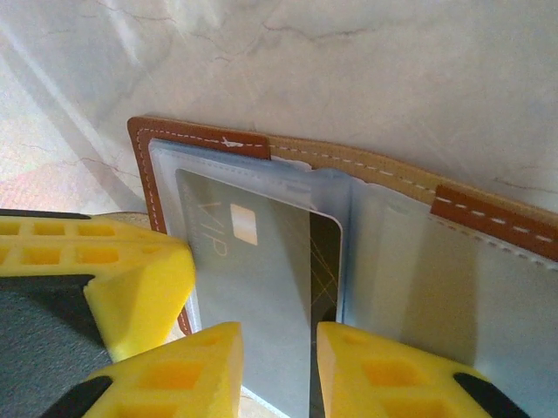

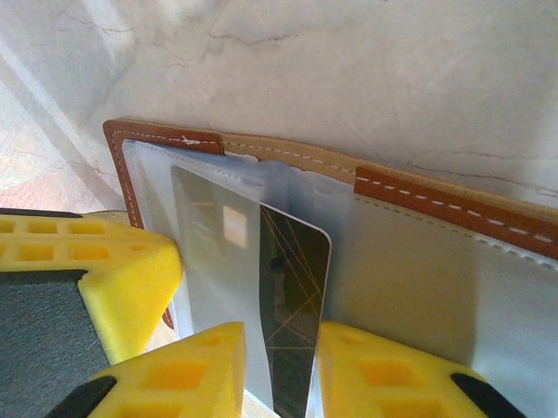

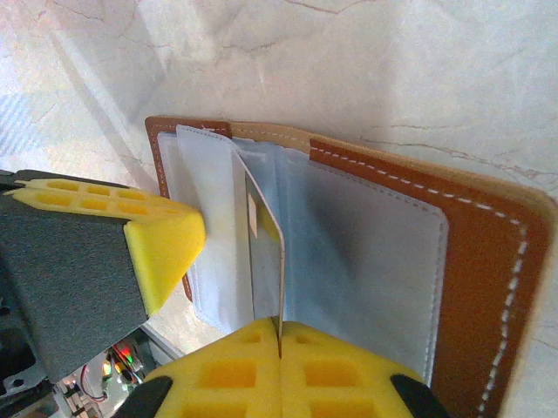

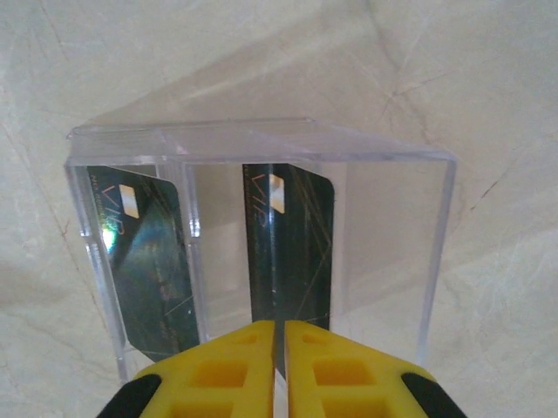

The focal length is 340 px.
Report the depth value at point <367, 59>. 13.3 centimetres.
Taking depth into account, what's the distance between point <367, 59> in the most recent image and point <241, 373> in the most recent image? 12.0 centimetres.
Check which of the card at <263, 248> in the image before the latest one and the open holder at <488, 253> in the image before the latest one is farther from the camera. The card.
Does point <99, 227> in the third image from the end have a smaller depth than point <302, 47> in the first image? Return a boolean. False
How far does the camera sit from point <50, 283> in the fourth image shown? 15.1 centimetres.
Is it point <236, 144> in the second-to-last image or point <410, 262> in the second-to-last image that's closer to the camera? Point <410, 262> in the second-to-last image.
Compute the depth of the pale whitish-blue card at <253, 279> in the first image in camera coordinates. 9.9 centimetres.
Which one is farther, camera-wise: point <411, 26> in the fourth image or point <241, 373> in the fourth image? Point <411, 26> in the fourth image.
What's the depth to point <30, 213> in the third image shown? 9.4 centimetres.
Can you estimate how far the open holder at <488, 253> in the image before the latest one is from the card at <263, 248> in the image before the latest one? 5.9 centimetres.
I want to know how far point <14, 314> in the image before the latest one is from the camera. 10.2 centimetres.
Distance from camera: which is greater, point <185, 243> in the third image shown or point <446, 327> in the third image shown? Point <185, 243> in the third image shown.
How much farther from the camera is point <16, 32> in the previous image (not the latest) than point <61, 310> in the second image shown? 15.8 centimetres.
